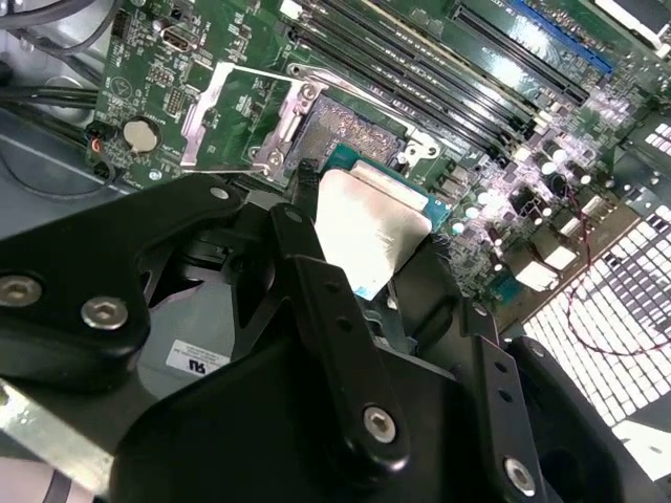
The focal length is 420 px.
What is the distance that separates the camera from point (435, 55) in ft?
0.729

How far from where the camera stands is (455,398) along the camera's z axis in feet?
0.278

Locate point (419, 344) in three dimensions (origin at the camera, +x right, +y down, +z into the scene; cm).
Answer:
(2.6, 2.9, 12.7)

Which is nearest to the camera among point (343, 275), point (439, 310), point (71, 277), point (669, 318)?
point (71, 277)

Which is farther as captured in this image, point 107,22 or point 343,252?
point 107,22

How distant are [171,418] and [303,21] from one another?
8.25 inches

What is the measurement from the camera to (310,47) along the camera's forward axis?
0.222 metres

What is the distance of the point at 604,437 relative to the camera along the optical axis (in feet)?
0.282

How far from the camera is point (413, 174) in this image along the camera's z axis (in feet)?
0.869

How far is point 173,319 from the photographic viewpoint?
220mm

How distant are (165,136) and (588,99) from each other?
0.825 feet

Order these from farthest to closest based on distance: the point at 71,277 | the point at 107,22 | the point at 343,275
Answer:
the point at 107,22 → the point at 343,275 → the point at 71,277

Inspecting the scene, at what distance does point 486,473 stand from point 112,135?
0.270m

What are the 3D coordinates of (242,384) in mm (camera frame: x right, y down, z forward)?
(-14, 21, 66)

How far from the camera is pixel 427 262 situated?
0.471 feet

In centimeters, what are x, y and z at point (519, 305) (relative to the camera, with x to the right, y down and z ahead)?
(13.2, 4.0, 29.4)

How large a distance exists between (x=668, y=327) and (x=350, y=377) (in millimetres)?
210

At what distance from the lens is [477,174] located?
26.3cm

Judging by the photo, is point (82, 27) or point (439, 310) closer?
point (439, 310)

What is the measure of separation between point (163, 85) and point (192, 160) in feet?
0.201

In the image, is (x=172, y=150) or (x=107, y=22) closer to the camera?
(x=107, y=22)

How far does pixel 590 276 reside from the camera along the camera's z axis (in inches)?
9.95

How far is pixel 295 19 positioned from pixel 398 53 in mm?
58
